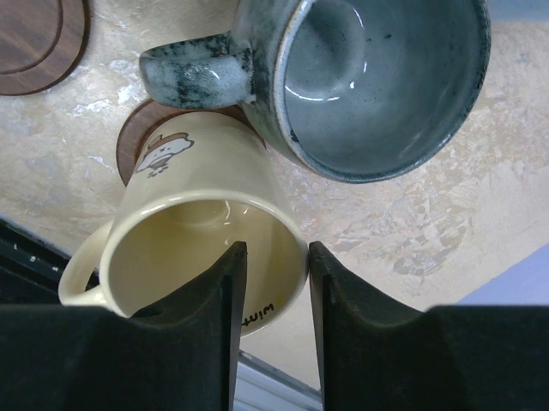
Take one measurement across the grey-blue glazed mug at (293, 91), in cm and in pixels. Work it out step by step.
Actual size ~ 12.1 cm
Edges: (147, 91), (479, 91)
Apparent size = 479 - 147 = 332 px
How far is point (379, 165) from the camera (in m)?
0.142
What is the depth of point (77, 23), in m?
0.156
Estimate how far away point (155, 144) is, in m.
0.163
